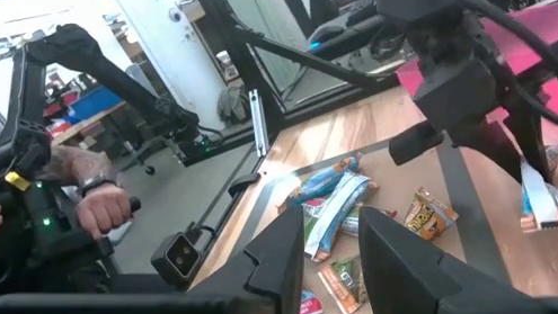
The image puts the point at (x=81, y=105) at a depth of 3.221 m.
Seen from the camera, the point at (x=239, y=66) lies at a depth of 0.760 m.
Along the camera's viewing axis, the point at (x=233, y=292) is 0.060 m out.
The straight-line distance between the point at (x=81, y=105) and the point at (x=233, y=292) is 3.613 m.
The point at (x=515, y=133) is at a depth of 0.285 m.
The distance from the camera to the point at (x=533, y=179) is 0.279 m.
